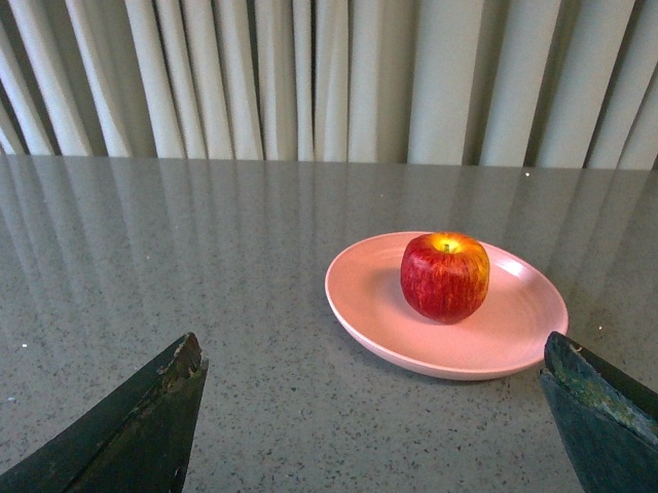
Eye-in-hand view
Quick one: the apple relative to the gripper fingertips, in centimeters, axes x right, y down, z forward? (7.6, -1.0, 20.0)
